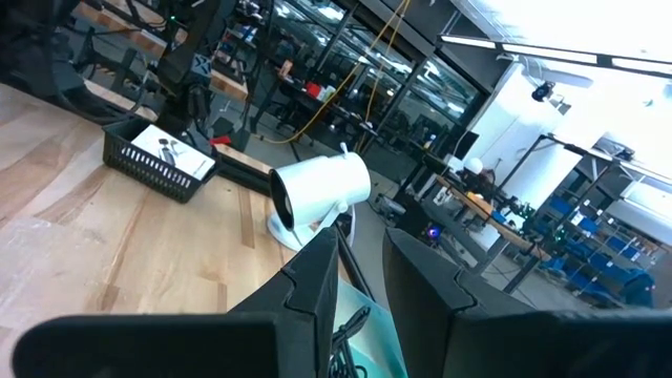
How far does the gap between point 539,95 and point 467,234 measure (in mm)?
2304

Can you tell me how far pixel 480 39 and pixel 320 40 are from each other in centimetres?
193.7

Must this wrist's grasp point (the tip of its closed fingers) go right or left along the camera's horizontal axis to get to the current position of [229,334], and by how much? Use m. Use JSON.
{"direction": "left", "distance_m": 0.021}

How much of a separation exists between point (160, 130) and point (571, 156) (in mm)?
4168

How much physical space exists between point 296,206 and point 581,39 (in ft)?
13.326

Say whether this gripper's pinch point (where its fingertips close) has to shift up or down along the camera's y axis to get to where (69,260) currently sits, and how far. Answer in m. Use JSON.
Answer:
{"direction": "down", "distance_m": 0.051}

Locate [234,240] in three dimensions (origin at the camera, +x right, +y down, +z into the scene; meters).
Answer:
(-0.148, 0.078, 0.504)

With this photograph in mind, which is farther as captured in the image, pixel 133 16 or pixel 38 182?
pixel 133 16

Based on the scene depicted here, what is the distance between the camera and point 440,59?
14.029 feet

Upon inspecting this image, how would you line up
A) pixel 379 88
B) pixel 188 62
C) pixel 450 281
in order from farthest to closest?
pixel 379 88 → pixel 188 62 → pixel 450 281

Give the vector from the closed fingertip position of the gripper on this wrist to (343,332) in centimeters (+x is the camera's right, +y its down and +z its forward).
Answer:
(0.0, 14.9, 28.7)

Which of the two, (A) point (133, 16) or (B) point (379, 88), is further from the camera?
(B) point (379, 88)

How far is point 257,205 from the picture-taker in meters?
0.645

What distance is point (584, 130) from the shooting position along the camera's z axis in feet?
13.286

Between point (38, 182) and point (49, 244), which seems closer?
point (49, 244)

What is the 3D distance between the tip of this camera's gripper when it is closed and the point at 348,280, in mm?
493

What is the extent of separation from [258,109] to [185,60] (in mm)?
3563

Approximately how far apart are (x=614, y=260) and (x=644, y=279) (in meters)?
0.320

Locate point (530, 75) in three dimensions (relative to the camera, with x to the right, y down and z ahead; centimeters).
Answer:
(245.6, -141.8, 425.6)

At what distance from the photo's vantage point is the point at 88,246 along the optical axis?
34.8cm

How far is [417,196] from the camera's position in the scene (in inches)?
145.84

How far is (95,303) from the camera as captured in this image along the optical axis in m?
0.299

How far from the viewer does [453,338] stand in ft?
0.202

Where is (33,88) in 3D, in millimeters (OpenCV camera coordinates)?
(-474, -156, 530)

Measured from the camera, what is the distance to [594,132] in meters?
3.987

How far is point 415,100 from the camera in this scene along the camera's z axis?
4370 millimetres

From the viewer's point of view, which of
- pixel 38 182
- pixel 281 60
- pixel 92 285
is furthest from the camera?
pixel 281 60
